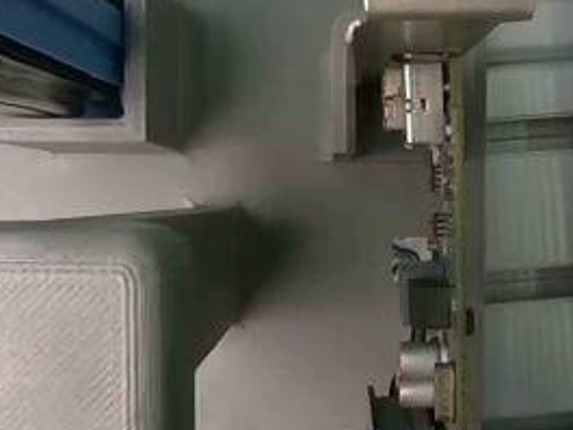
What depth would a depth sensor at the camera report for the spot at pixel (249, 368)? -> 22.3 centimeters
Of the spot at pixel (388, 195) and the spot at pixel (81, 420), is the latter farther from the camera? Write 1 for yes and 0 for no. -> 0
Can you tell how far the spot at pixel (548, 81) is from the camera? -> 22.0 centimeters
Which is nearer to the camera, would you say: the spot at pixel (189, 24) or the spot at pixel (98, 243)? -> the spot at pixel (98, 243)
If I drew a straight line from the spot at pixel (98, 243) to the spot at pixel (249, 368), how long would it be? -> 14.4 centimeters
Next, the distance between the spot at pixel (388, 195) and the spot at pixel (548, 81). -> 5.2 centimeters
